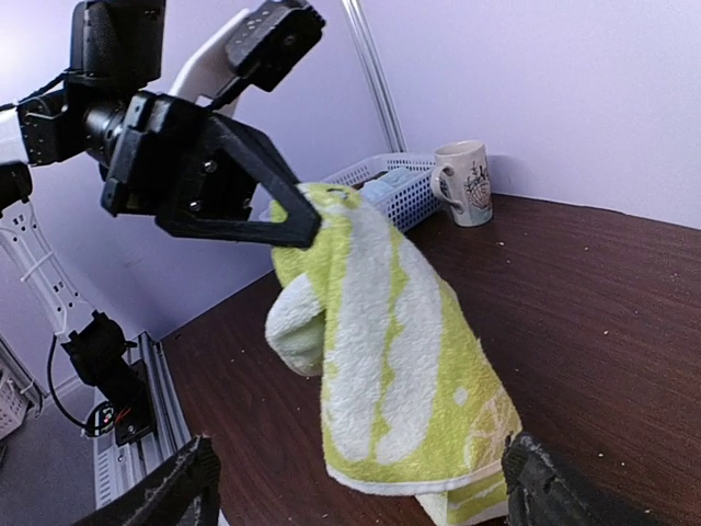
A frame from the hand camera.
the surface at [259, 427] distance from lens: 38 cm.
3D distance between the surface at [632, 244] and the surface at [145, 283]: 86 cm.
camera-to-surface at [251, 227] distance: 17 cm.
range to the surface at [77, 159]: 53 cm.
camera range to the surface at [145, 283]: 66 cm.
range to the surface at [576, 259]: 46 cm.
the surface at [632, 244] camera range: 44 cm.
